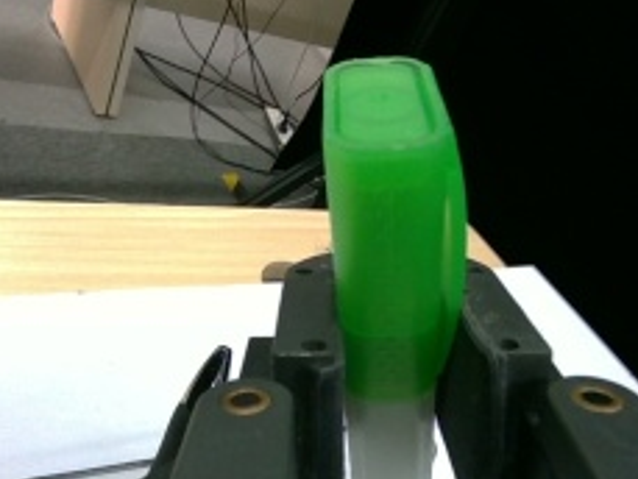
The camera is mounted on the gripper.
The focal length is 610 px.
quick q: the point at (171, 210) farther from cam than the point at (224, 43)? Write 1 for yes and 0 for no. 0
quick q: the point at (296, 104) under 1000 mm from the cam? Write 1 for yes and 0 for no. 0
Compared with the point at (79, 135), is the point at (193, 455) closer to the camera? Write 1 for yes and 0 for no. 1
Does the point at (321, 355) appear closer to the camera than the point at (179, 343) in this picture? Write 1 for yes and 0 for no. 1
